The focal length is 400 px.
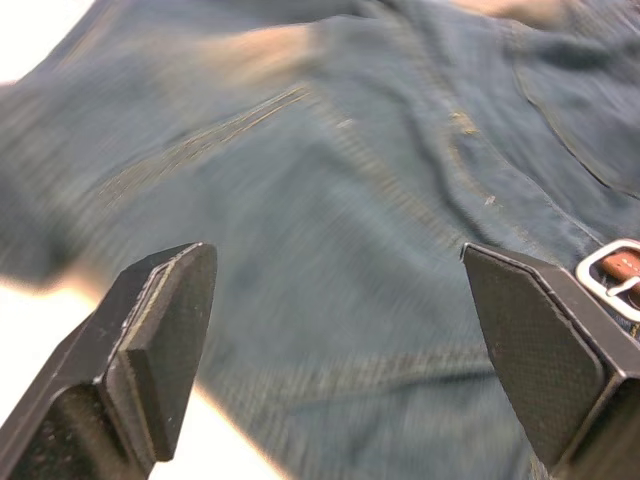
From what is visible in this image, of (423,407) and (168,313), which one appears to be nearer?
(168,313)

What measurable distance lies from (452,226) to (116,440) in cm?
22.6

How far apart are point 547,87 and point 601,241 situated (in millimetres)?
141

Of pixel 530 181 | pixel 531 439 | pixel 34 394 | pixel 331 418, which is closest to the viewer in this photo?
pixel 34 394

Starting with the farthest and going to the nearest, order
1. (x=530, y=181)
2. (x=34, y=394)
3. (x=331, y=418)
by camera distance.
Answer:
(x=530, y=181), (x=331, y=418), (x=34, y=394)

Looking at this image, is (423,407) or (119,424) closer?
(119,424)

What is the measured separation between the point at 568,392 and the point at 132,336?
0.071 metres

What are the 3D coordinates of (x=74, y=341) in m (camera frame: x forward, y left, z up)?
(0.060, 0.038, -0.016)

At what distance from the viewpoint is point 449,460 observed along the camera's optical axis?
0.621 feet

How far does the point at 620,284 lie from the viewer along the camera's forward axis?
23.1cm

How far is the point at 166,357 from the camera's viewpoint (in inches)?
2.66

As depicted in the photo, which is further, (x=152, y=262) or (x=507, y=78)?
(x=507, y=78)

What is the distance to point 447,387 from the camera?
0.678ft

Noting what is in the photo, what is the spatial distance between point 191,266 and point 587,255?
0.852 ft

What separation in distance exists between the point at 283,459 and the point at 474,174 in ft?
0.694

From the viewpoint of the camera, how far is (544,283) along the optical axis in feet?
0.239

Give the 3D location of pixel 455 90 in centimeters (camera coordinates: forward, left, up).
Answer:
(29.5, -10.2, 11.1)

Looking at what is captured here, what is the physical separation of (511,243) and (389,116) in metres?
0.116

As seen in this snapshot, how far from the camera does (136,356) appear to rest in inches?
2.37

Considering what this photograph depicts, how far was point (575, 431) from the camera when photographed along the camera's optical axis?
64 millimetres

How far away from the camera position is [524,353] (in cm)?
7.6

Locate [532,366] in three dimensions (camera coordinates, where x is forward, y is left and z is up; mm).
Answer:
(74, -40, -24)

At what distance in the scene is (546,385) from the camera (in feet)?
0.230
